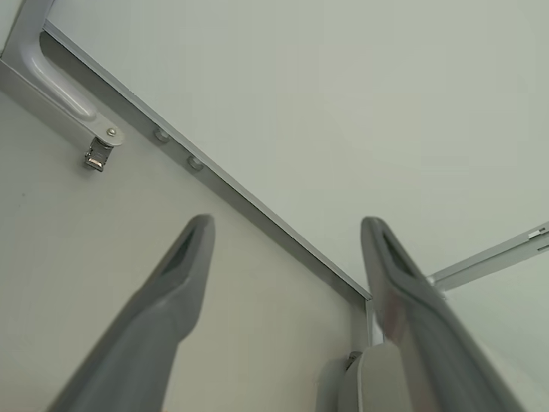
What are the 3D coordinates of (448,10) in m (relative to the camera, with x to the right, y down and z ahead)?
(0.255, -0.287, 0.531)

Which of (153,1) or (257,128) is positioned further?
(257,128)

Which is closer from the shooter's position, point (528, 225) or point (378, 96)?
point (378, 96)

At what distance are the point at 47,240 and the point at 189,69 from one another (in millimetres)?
360

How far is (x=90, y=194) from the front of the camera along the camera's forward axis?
613 mm

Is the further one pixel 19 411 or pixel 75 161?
pixel 75 161

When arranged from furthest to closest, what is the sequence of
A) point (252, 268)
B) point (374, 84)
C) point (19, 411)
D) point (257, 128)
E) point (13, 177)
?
point (252, 268), point (257, 128), point (374, 84), point (13, 177), point (19, 411)

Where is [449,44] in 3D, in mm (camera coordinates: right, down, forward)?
(269, -248, 560)

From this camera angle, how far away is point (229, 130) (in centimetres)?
71.3

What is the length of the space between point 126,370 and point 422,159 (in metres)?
0.71

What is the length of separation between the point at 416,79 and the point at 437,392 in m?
0.62

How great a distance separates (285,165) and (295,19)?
10.66 inches

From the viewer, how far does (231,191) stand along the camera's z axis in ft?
2.90

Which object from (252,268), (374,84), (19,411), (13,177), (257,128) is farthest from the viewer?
(252,268)

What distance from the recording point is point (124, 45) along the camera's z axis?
2.084ft

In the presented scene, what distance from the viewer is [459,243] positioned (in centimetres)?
81.0

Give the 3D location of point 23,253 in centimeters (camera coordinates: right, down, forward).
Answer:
(-34.2, 6.4, 49.6)

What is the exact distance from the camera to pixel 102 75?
0.68 metres

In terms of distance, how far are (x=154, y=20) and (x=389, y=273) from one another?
646mm

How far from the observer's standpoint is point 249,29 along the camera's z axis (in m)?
0.59

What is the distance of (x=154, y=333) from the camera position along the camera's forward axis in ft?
0.25

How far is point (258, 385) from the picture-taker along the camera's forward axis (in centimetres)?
65.9

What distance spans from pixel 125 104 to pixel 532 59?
746 mm
